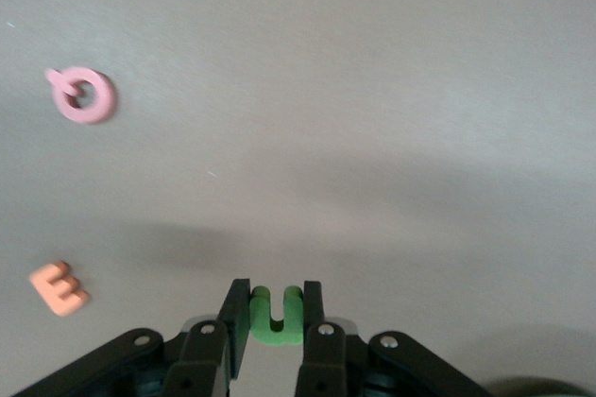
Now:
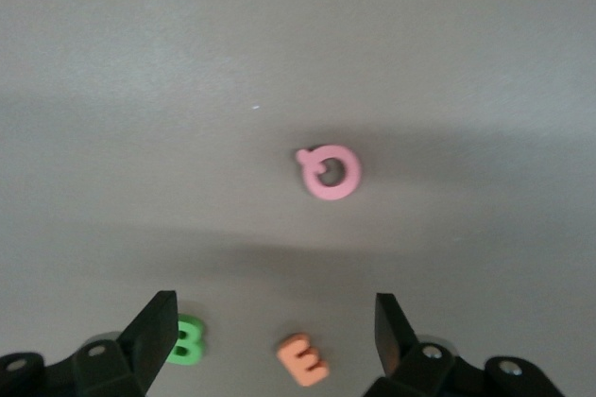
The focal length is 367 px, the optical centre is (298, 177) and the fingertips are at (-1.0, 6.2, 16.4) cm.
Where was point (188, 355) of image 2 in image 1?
out of view
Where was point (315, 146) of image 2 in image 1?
[65, 67]
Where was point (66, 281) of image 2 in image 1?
out of view
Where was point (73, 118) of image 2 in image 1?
out of view
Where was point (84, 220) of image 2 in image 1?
out of view
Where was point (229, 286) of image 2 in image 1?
out of view
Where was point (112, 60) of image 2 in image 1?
out of view
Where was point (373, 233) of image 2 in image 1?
[127, 161]
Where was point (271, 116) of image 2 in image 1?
[26, 35]
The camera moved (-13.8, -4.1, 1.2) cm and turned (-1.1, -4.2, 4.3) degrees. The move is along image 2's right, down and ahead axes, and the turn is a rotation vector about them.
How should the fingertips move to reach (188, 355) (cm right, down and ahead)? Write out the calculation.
Match in image 1: out of view, so can't triangulate
Depth by eye: about 23.8 cm
Right of the camera: about -7.2 cm
Down from the camera: about 11.7 cm
Offset = (right, down, depth) - fingertips = (-7.2, 11.7, 23.8) - (-1.0, 6.2, 16.4) = (-6.2, 5.5, 7.4) cm
Between the fingers? no
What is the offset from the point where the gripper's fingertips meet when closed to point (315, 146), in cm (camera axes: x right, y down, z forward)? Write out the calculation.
Match in image 1: (65, 67)
Lens distortion: small
Corrected for the turn = (65, 67) rotated by (1.1, 4.2, -4.3) degrees = (93, 80)
Shift in x = 93 - 315 = -222 px
Pixels from centre = 93 - 298 = -205 px
Depth = (focal length * move right - pixels from centre * move ahead) / shift = (367 * (-13.8) - (-205) * 1.2) / (-222) = (-5064.6 - (-246)) / (-222) = -4818.6 / (-222) = 21.7 cm
Right of the camera = (x - centre x) * depth / focal length = (315 - 298) * 21.7 / 367 = 1.0 cm
Down from the camera = (y - centre y) * depth / focal length = (146 - 177) * 21.7 / 367 = -1.8 cm
Offset = (right, down, depth) - fingertips = (1.0, -1.8, 21.7) - (-1.0, 6.2, 16.4) = (2.0, -8.0, 5.3) cm
Between the fingers? no
